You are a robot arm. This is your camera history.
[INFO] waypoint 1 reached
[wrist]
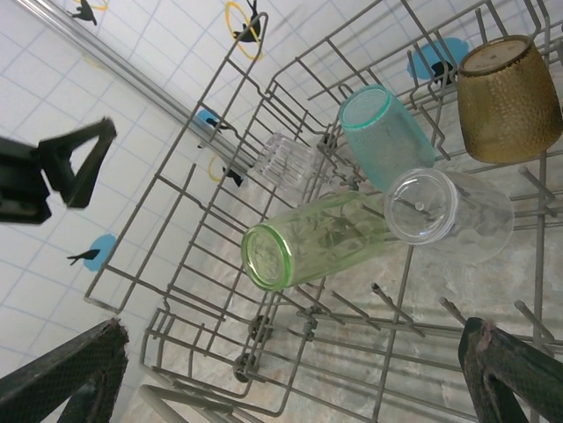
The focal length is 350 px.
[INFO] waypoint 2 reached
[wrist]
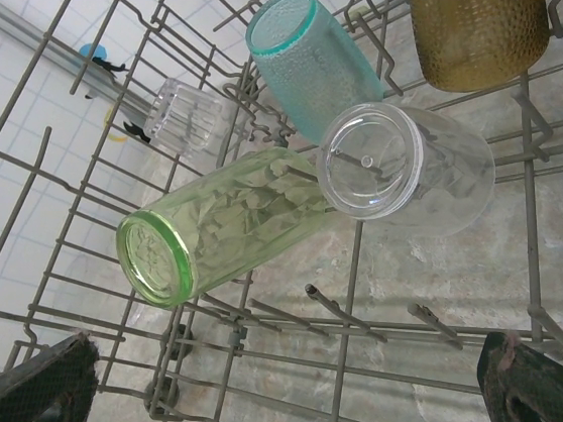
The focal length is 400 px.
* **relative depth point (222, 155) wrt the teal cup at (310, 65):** 13.8 centimetres.
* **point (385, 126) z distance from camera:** 18.9 centimetres.
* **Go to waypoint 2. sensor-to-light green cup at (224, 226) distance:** 23.5 centimetres.
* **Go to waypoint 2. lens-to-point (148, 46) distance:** 66.0 centimetres.
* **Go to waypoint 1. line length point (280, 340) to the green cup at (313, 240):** 21.0 centimetres.
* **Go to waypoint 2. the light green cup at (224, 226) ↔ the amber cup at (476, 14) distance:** 17.9 centimetres.
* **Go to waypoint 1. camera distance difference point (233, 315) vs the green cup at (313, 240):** 23.7 centimetres.
